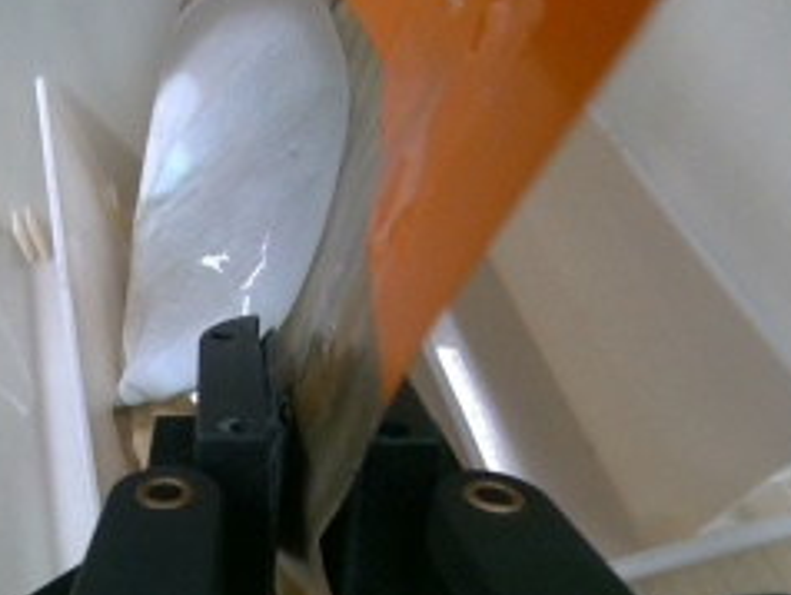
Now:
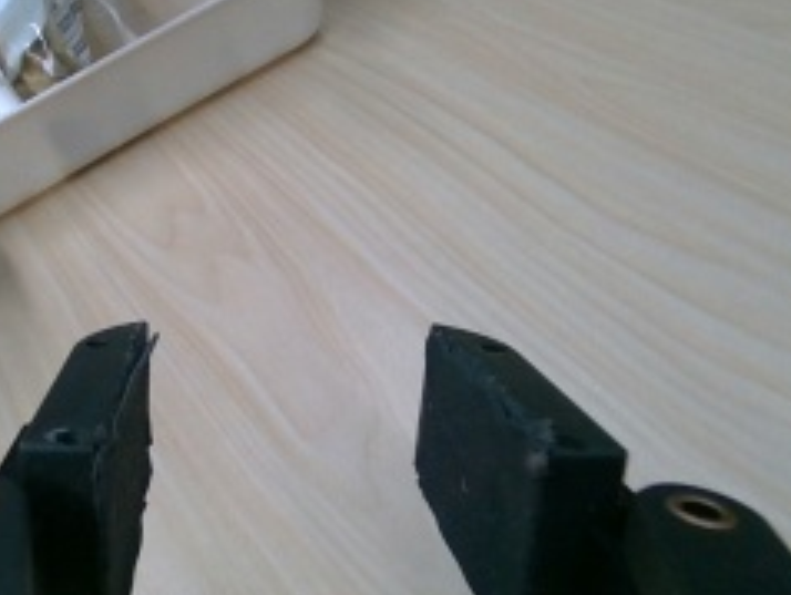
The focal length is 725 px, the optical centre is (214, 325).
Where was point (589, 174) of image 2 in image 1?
out of view
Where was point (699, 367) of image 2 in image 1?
out of view
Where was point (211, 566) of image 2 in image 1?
out of view
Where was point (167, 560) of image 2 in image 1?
out of view
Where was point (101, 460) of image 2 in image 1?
on the gripper
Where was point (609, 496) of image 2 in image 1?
on the gripper
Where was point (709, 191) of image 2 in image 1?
out of view
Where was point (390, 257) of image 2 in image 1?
out of view
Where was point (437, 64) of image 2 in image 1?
out of view
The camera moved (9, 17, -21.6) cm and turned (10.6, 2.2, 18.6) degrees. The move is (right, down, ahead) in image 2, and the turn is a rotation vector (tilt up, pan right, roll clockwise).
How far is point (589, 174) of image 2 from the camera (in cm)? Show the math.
Same point in image 1: out of view, so can't triangulate
Depth ≈ 26.7 cm
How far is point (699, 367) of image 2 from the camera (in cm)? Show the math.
Same point in image 1: out of view, so can't triangulate
Depth ≈ 21.1 cm
